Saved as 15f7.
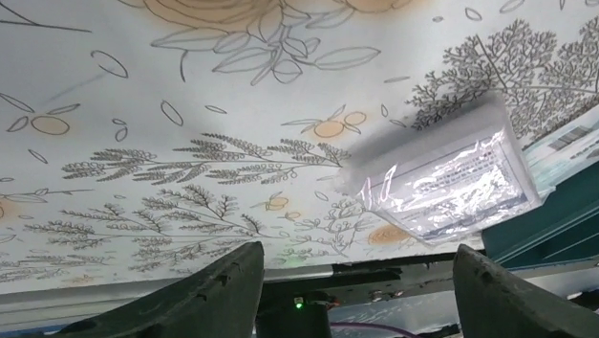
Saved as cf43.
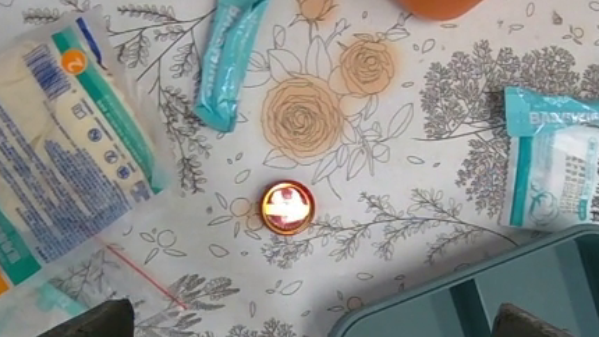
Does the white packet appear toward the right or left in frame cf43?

right

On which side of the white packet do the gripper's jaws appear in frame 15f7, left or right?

left

